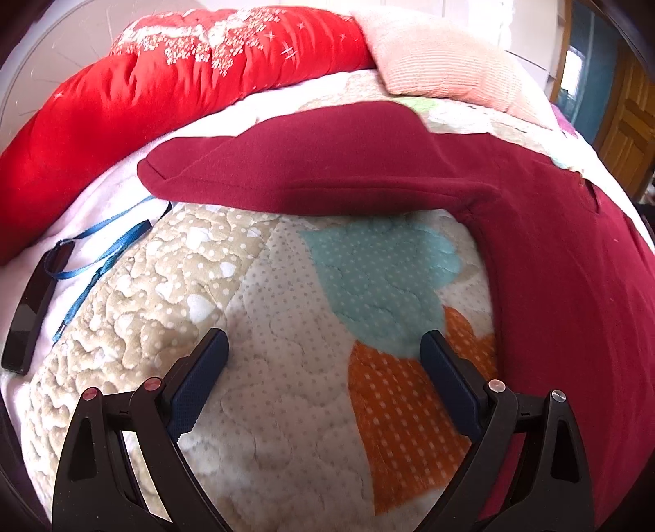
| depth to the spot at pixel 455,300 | 5 inches |
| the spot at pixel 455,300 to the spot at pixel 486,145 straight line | 8 inches |
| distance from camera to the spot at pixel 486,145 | 8 inches |
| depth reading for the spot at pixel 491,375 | 4 inches |
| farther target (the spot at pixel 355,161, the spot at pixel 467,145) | The spot at pixel 467,145 |
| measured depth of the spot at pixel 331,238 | 6 inches |
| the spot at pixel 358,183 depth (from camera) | 6 inches |
